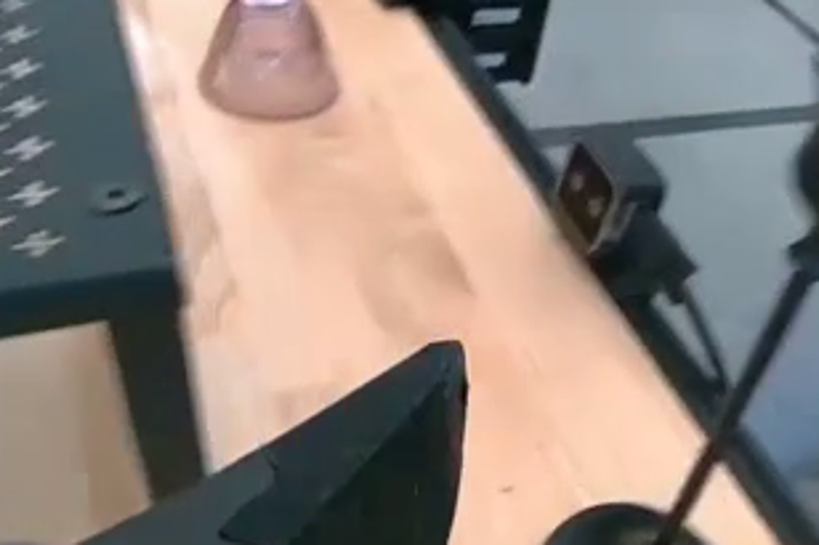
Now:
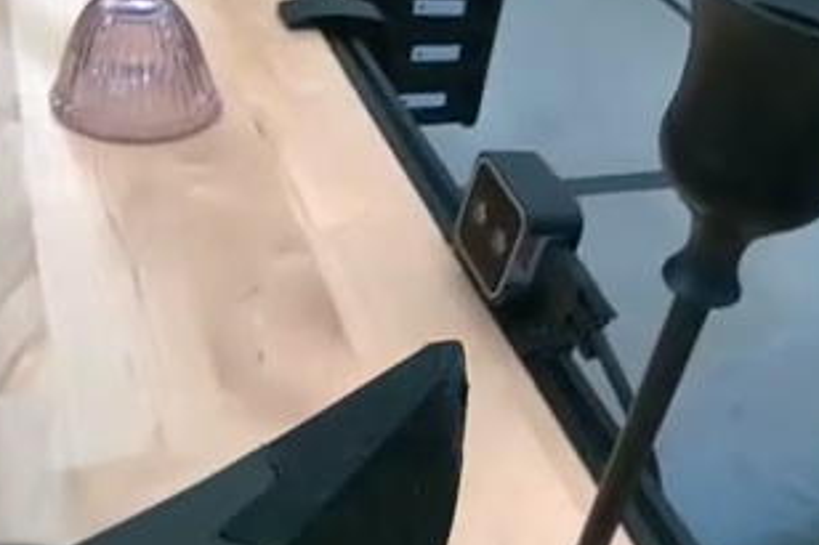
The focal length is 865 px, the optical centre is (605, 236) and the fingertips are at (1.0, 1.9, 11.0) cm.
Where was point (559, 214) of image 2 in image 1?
[645, 183]
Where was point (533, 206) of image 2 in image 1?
[623, 178]
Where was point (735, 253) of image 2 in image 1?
out of view
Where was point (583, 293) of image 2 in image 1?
[667, 250]
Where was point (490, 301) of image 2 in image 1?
[588, 256]
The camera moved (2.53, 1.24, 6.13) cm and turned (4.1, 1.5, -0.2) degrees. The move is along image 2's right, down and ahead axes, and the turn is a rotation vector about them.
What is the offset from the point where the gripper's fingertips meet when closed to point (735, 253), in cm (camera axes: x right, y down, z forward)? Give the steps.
Match in image 1: out of view, so can't triangulate
Depth by eye ≈ 11.3 cm
Right of the camera = (x - centre x) * depth / focal length = (735 - 605) * 11.3 / 865 = 1.7 cm
Down from the camera = (y - centre y) * depth / focal length = (253 - 236) * 11.3 / 865 = 0.2 cm
From the fingertips = (right, down, depth) - fingertips = (1.7, 0.2, 11.3) - (1.0, 1.9, 11.0) = (0.7, -1.7, 0.3) cm
If I closed now, would that point be between the fingertips? maybe
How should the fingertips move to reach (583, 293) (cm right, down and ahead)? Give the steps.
Match in image 1: (667, 250)
Lens distortion: small
Without the rotation = (667, 250) rotated by (-4.1, -1.5, 0.2) degrees = (644, 312)
Parallax in x = 644 - 583 = 61 px
Pixels from centre = 644 - 605 = 39 px
Depth = (focal length * move right - pixels from centre * move ahead) / parallax = (865 * 2.53 - 39 * 6.13) / 61 = (2188.45 - 239.07) / 61 = 1949.38 / 61 = 32.0 cm
Right of the camera = (x - centre x) * depth / focal length = (583 - 605) * 32.0 / 865 = -0.8 cm
Down from the camera = (y - centre y) * depth / focal length = (293 - 236) * 32.0 / 865 = 2.1 cm
From the fingertips = (right, down, depth) - fingertips = (-0.8, 2.1, 32.0) - (1.0, 1.9, 11.0) = (-1.8, 0.2, 21.0) cm
If I closed now, would that point be between the fingertips? no
